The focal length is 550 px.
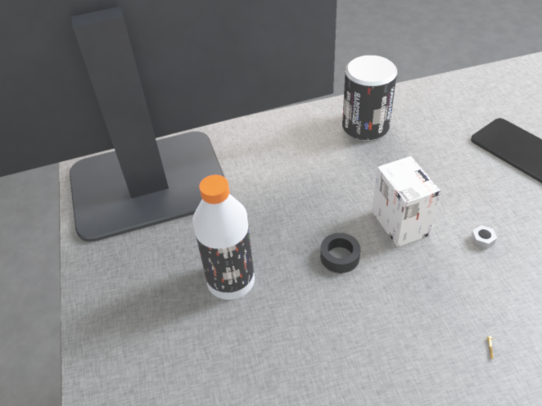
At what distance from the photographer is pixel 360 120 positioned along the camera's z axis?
0.827 metres

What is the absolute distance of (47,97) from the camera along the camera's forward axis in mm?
663

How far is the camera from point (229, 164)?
2.750 feet

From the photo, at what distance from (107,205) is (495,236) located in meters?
0.521

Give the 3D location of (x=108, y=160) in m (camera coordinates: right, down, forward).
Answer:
(-0.251, -0.066, 0.844)

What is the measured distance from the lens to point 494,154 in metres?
0.817

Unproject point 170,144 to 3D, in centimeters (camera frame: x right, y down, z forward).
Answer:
(-15.7, -9.2, 86.1)

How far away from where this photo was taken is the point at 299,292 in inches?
26.62

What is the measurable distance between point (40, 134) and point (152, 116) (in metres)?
0.143

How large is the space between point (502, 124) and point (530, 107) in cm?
7.7

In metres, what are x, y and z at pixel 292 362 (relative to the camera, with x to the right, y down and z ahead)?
(0.024, 0.177, 0.615)

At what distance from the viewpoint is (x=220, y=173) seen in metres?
0.811

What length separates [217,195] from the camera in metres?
0.561

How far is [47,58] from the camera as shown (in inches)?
24.77

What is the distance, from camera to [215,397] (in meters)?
0.592

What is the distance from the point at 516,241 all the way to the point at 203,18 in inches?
18.93
